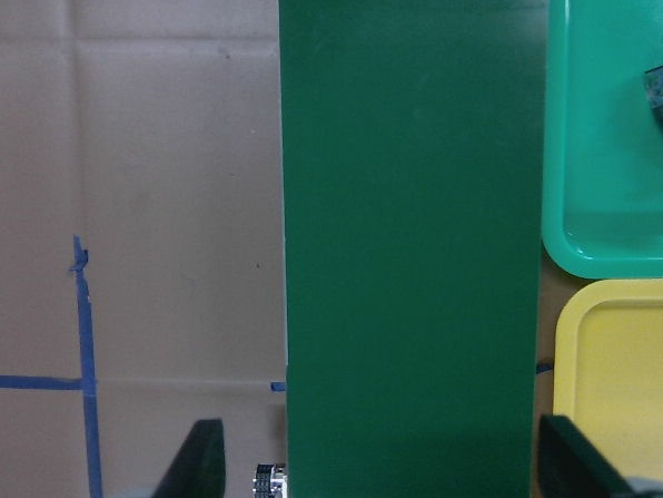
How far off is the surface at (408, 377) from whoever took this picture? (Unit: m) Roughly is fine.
0.31 m or so.
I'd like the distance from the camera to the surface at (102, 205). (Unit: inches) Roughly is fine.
The depth is 15 in.
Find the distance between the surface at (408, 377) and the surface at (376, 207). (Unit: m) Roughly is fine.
Looks like 0.10 m.
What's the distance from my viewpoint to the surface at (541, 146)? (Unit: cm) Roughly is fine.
28 cm.
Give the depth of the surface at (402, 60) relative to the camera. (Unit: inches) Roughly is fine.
Estimated at 11 in.
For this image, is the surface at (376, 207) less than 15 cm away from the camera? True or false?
False.
